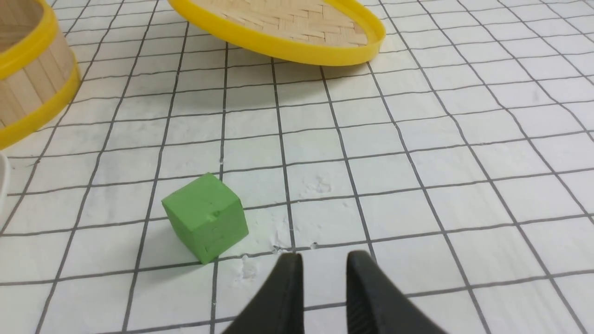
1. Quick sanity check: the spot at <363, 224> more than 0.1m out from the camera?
yes
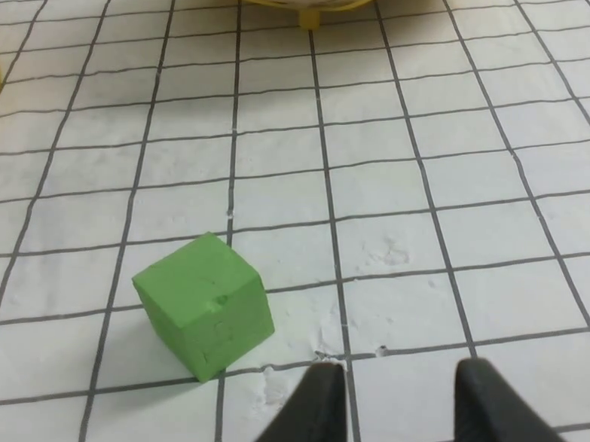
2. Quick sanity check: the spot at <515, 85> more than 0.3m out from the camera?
yes
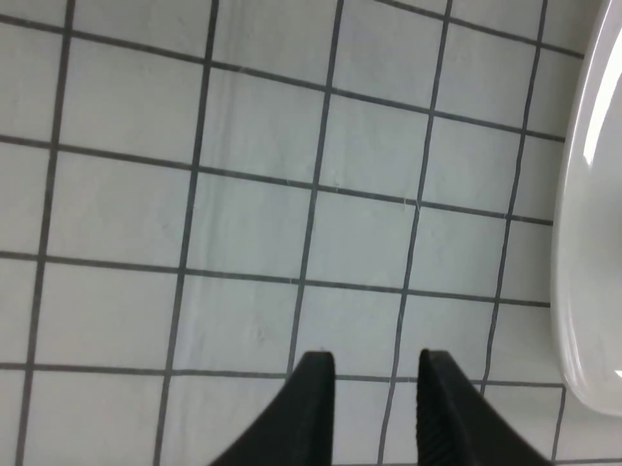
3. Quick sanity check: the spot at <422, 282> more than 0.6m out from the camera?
no
